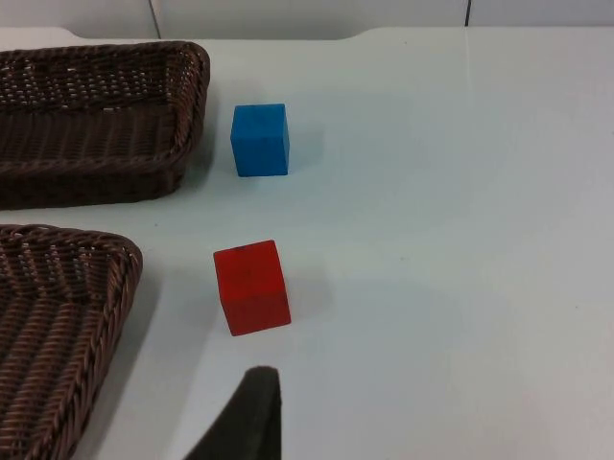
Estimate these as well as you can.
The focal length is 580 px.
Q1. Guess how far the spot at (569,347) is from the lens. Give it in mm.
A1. ~431 millimetres.

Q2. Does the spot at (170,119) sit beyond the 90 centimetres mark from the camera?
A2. No.

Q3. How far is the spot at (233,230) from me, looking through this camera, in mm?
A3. ~528 millimetres.

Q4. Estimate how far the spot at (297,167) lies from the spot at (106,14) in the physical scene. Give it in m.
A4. ~0.388 metres.

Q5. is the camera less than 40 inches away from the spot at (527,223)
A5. Yes.

